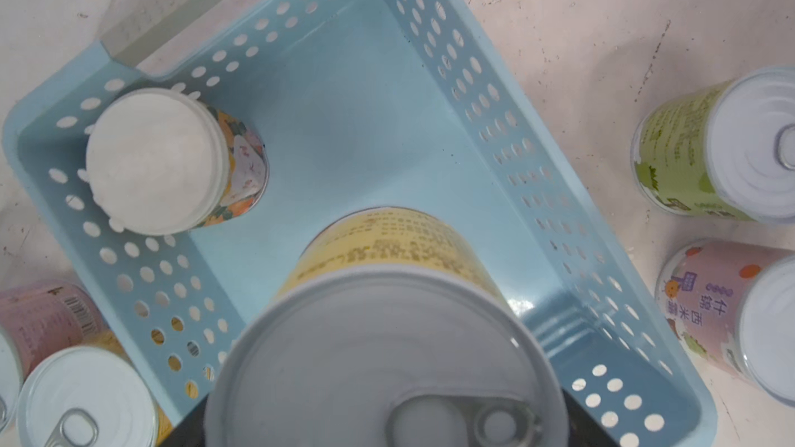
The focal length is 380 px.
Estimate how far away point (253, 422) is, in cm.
7.9
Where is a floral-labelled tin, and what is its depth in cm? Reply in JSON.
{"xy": [156, 163], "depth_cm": 17.8}
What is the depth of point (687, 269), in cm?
23.3
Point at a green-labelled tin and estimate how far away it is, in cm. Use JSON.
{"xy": [746, 146], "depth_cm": 19.0}
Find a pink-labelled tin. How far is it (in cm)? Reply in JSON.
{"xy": [775, 325], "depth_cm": 19.1}
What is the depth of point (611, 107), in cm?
24.9
